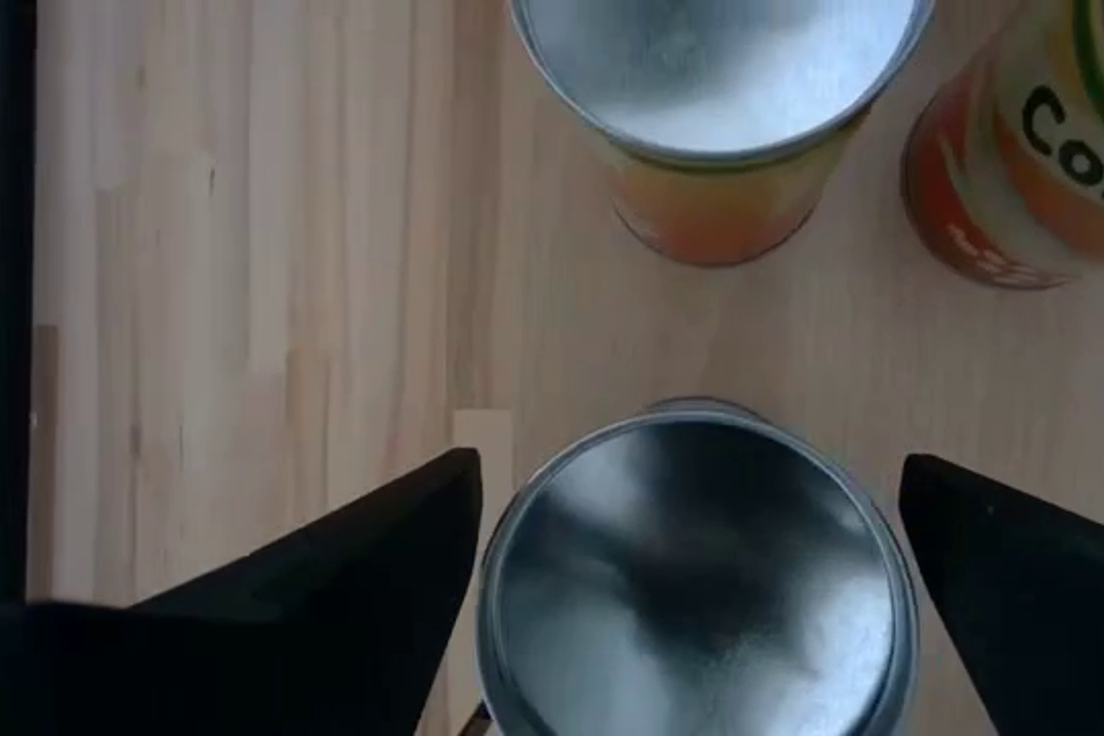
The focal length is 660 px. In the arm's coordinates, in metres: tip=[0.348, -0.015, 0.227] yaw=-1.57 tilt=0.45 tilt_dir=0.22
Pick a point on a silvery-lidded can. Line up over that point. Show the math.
Silvery-lidded can: at (692, 593)
Going straight down, the gripper lands at: (707, 490)
Offset right in the image ≈ -0.003 m
Offset up in the image ≈ -0.016 m
Image right, in the arm's axes = (cos(yaw), sin(yaw)) = (cos(-1.57), sin(-1.57)) = (0.001, -1.000)
Image up, in the arm's axes = (-sin(yaw), cos(yaw)) = (1.000, 0.001)
Move = offset right × image right + offset up × image up = -0.003 × (0.001, -1.000) + (-0.016) × (1.000, 0.001) = (-0.016, 0.003) m
New position = tip + move = (0.348, -0.015) + (-0.016, 0.003) = (0.332, -0.012) m
Distance to move = √((-0.016)² + 0.003²) = 0.016 m
Lined up before moving (within 0.02 m)? 0.016 < 0.02, so yes
